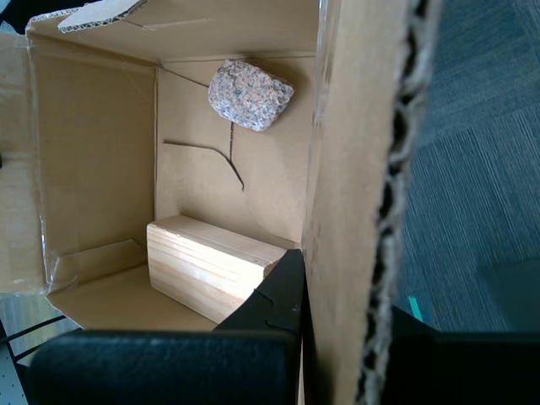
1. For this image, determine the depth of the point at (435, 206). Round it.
23 cm
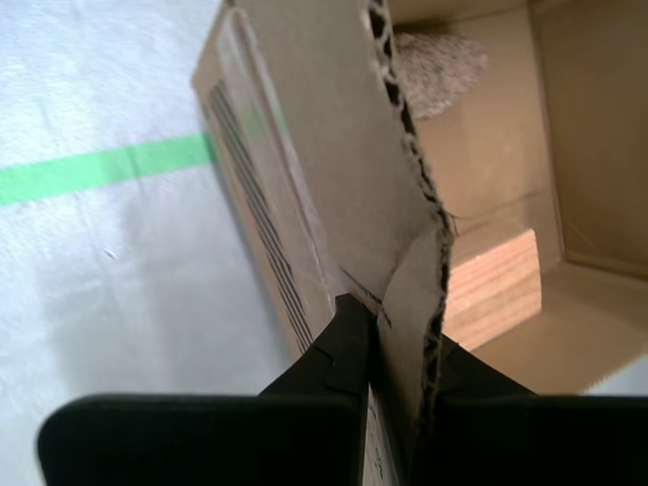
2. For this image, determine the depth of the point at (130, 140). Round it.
18 cm
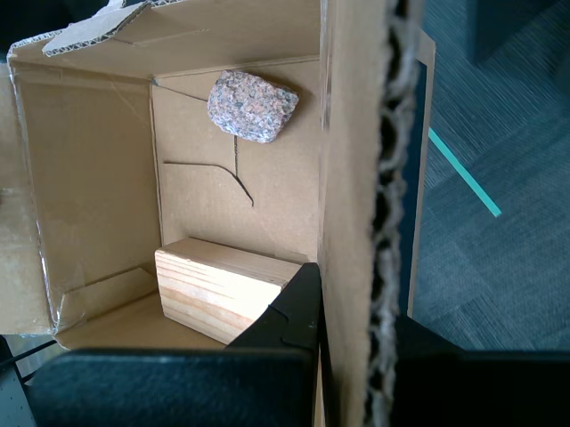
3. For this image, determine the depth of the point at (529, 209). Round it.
22 cm
